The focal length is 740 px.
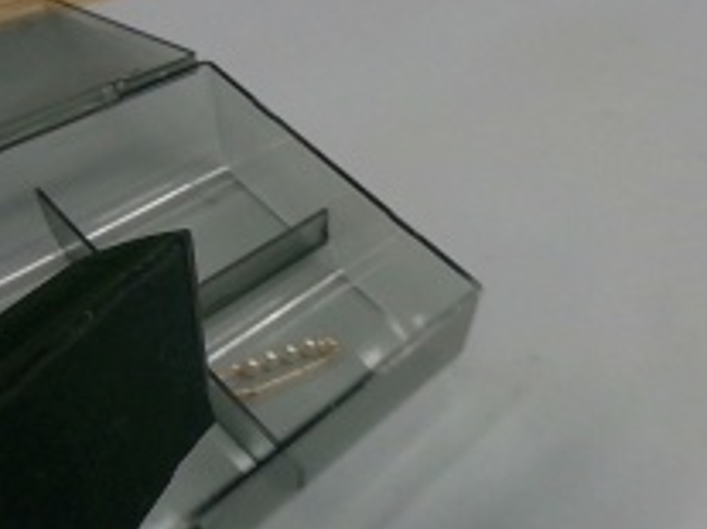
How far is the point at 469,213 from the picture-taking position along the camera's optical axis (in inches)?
10.66

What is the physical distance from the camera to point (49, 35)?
0.311 metres

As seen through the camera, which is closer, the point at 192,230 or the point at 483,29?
the point at 192,230

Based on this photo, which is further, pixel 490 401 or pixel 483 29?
pixel 483 29

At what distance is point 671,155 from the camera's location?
11.68 inches

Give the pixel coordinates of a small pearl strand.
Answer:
(281, 366)

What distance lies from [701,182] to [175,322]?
0.262 m

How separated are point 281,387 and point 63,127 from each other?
10.0 cm

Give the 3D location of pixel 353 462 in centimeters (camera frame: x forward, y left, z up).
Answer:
(21.1, -0.1, -5.5)

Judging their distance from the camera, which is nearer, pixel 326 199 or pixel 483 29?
pixel 326 199

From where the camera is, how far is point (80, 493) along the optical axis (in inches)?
2.91

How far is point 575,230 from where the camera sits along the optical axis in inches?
10.56

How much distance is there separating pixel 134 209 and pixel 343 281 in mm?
74

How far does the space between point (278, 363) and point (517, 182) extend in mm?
117

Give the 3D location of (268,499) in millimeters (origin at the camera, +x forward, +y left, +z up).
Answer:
(187, 19, -56)

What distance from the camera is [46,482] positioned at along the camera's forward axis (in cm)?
7.0

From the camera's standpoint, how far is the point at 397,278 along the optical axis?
0.225m

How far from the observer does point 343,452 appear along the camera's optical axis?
20.9cm
